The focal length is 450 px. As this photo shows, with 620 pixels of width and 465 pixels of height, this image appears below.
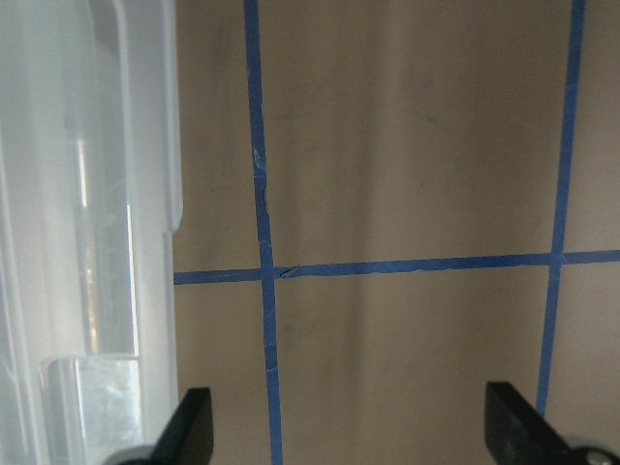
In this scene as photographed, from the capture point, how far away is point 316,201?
34.6 centimetres

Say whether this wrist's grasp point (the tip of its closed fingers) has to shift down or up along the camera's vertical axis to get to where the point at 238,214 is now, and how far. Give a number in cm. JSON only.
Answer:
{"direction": "up", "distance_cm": 7.1}

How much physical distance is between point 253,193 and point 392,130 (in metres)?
0.12

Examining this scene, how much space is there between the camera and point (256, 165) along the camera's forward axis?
336 millimetres

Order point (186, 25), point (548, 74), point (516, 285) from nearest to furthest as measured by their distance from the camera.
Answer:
point (186, 25) < point (548, 74) < point (516, 285)

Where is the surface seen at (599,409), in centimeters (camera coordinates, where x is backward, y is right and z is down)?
(-40.6, 26.0, 16.0)

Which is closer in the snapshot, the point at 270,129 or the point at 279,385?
the point at 270,129

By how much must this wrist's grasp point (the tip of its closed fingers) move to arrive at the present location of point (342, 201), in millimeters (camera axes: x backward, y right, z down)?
(-187, 12, -82)

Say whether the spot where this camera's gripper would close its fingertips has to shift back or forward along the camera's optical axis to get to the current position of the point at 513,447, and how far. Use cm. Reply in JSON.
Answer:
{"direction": "back", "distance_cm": 3.7}

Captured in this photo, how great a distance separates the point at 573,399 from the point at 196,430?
39.5cm

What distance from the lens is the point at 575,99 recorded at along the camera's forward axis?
0.34 metres

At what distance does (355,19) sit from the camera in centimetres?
31.8

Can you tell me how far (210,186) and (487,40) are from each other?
0.753 ft

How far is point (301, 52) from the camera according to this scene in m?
0.32

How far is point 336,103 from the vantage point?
0.33 m

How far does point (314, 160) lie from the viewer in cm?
33.9

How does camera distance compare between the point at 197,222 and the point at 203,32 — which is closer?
the point at 203,32

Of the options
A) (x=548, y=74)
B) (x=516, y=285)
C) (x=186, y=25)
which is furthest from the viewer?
(x=516, y=285)

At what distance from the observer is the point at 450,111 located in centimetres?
33.8

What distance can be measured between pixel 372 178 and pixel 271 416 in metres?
0.22

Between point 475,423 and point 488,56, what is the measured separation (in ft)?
1.01

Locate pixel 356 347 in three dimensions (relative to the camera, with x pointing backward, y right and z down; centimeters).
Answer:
(-37.6, 3.7, 9.6)

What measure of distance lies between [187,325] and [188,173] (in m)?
0.12

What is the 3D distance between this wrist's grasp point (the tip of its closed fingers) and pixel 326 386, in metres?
0.23

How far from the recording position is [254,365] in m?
0.37

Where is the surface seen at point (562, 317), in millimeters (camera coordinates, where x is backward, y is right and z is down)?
(-382, 213, 72)

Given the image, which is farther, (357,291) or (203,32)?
(357,291)
